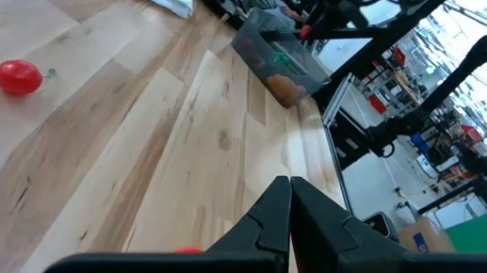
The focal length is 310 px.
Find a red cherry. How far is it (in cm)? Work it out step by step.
Position in the image: (18, 78)
Edge pixels: (17, 59), (17, 94)
Size in pixels = 94 − 59 = 35 px
Actual size ≈ 2.4 cm
Depth = focal length × actual size ÷ size in pixels = 310 × 2.4 ÷ 35 = 21.3 cm
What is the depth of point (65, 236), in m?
0.184
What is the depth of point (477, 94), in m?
4.228
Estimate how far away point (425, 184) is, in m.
4.632
